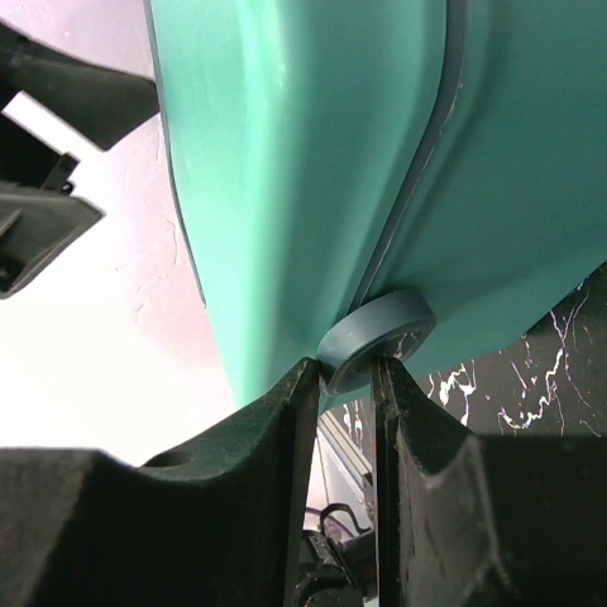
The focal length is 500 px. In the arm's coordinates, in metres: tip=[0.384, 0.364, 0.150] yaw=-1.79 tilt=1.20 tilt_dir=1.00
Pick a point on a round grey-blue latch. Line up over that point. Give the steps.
Round grey-blue latch: at (377, 340)
Going straight down, the gripper lands at: (344, 364)
Offset right in the image ~ 0.008 m
Offset up in the image ~ 0.012 m
Image right, in the arm's axes = (cos(yaw), sin(yaw)) = (cos(-1.79), sin(-1.79)) = (-0.217, -0.976)
Image up, in the arm's axes = (-sin(yaw), cos(yaw)) = (0.976, -0.217)
Move = offset right * image right + offset up * image up = 0.008 * (-0.217, -0.976) + 0.012 * (0.976, -0.217) = (0.010, -0.010) m
New position = tip + move = (0.384, 0.364) + (0.010, -0.010) = (0.394, 0.354) m
Distance to move = sqrt(0.010**2 + (-0.010)**2) = 0.014 m
Already lined up (within 0.02 m)? 0.014 < 0.02, so yes
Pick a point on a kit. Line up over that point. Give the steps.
Kit: at (536, 153)
Going straight down, the gripper lands at: (344, 364)
Offset right in the image ~ 0.019 m
Offset up in the image ~ 0.064 m
Image right, in the arm's axes = (cos(yaw), sin(yaw)) = (cos(-1.79), sin(-1.79)) = (-0.217, -0.976)
Image up, in the arm's axes = (-sin(yaw), cos(yaw)) = (0.976, -0.217)
Move = offset right * image right + offset up * image up = 0.019 * (-0.217, -0.976) + 0.064 * (0.976, -0.217) = (0.058, -0.032) m
New position = tip + move = (0.384, 0.364) + (0.058, -0.032) = (0.442, 0.332) m
Distance to move = sqrt(0.058**2 + (-0.032)**2) = 0.066 m
Already lined up (within 0.02 m)? 0.066 >= 0.02, so no
